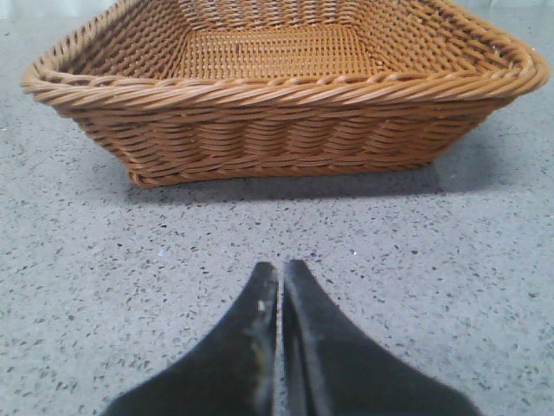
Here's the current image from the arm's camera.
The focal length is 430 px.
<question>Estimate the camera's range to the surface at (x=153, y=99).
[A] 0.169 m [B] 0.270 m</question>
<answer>[A]</answer>
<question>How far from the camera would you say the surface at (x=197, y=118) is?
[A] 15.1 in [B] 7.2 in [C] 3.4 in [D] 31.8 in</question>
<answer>[B]</answer>
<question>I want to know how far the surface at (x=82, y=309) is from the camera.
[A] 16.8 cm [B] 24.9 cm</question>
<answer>[A]</answer>
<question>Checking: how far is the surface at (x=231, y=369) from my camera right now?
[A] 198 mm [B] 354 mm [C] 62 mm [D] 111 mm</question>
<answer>[C]</answer>
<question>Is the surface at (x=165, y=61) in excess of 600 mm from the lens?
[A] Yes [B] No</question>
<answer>[B]</answer>
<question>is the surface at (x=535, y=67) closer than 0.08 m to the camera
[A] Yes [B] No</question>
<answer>[B]</answer>
